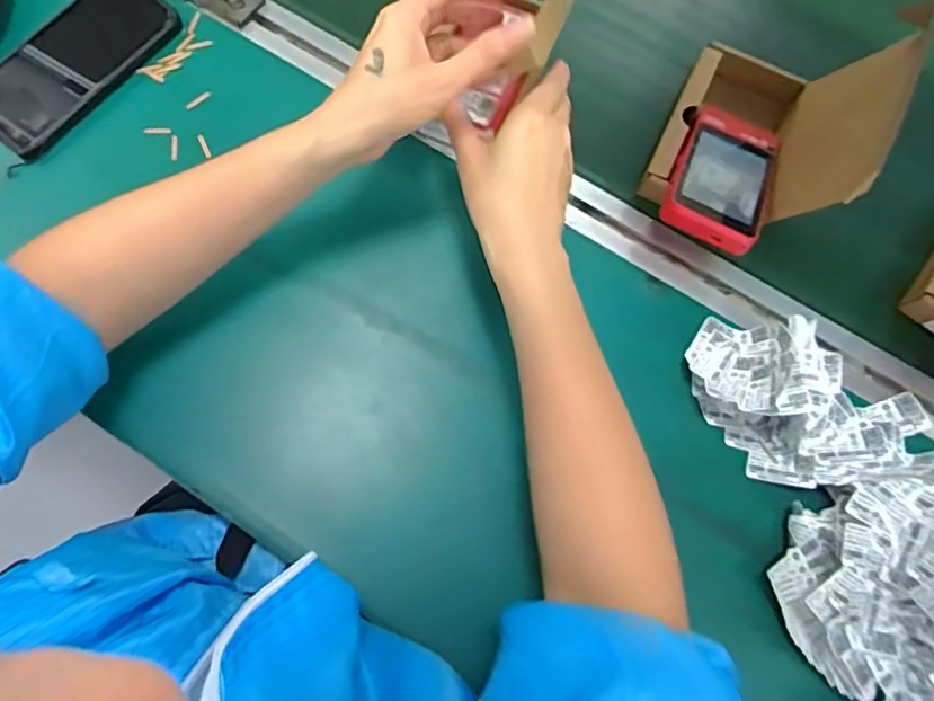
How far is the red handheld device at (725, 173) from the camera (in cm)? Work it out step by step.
Edges: (736, 117), (702, 244)
Actual size ≈ 9.1 cm
Size in pixels = √((736 - 702)² + (244 - 117)²) = 131 px
Focal length ≈ 660 px
Distance from the camera = focal length × actual size / size in pixels = 660 × 9.1 / 131 = 45.8 cm
